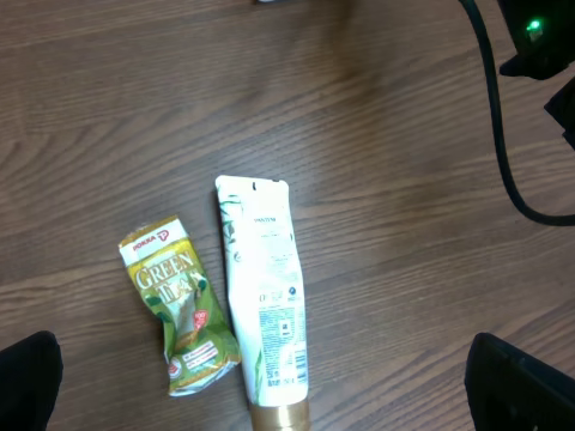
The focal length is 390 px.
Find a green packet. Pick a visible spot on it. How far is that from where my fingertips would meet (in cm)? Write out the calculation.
Where the fingertips would meet: at (254, 354), depth ≈ 9.5 cm
Green packet: at (201, 352), depth ≈ 28.0 cm
Forward = object depth - fingertip depth = 28.0 - 9.5 = 18.5 cm
Right of the fingertips ≈ -4.0 cm
Down from the fingertips ≈ 6.4 cm
Straight-line distance = sqrt(forward^2 + right^2 + down^2) = sqrt(18.5^2 + (-4.0)^2 + 6.4^2) = 20.0 cm
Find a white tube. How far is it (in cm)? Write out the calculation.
Location: (265, 285)
Edges: (231, 306), (303, 298)
Size in the image = sqrt((303 - 231)^2 + (306 - 298)^2) = 72 px
Real size ≈ 5.9 cm
Depth = focal length * real size / size in the image = 390 * 5.9 / 72 = 32.0 cm
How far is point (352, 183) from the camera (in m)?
0.377
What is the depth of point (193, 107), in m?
0.368
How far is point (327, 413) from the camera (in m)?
0.343
